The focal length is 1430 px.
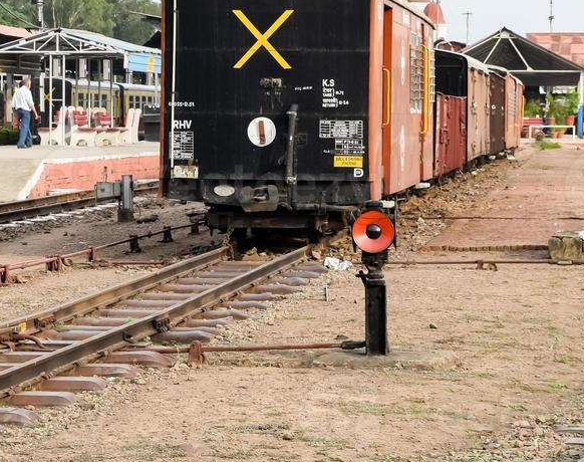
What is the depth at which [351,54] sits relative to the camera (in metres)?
16.0

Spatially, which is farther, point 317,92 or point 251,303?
point 317,92

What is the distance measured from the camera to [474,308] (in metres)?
13.4

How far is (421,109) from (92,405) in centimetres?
1189

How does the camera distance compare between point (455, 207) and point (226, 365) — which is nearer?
point (226, 365)

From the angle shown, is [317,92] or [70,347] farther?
[317,92]

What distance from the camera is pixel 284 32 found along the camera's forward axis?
16.1 meters

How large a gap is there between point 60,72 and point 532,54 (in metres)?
25.9

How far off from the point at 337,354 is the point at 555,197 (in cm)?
1890

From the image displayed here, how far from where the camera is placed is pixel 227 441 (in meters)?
7.96

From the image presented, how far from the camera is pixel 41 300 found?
44.4ft

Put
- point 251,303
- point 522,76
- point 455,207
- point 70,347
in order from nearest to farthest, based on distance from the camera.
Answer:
1. point 70,347
2. point 251,303
3. point 455,207
4. point 522,76

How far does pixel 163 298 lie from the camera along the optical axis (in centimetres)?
1313

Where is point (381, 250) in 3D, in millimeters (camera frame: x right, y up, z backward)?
(658, -143, -10470)

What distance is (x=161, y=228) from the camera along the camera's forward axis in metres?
20.8

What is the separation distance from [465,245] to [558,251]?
193 centimetres

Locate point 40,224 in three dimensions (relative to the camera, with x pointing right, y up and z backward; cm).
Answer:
(-380, 10, -2158)

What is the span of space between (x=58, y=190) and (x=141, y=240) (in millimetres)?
10017

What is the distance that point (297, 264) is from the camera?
1622cm

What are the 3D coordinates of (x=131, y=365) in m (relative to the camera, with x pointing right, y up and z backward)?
(-1.13, -0.94, -10.07)

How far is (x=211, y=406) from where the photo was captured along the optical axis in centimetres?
891

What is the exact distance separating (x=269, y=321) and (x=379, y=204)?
171 cm

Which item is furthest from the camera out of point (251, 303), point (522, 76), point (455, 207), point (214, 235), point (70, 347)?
point (522, 76)
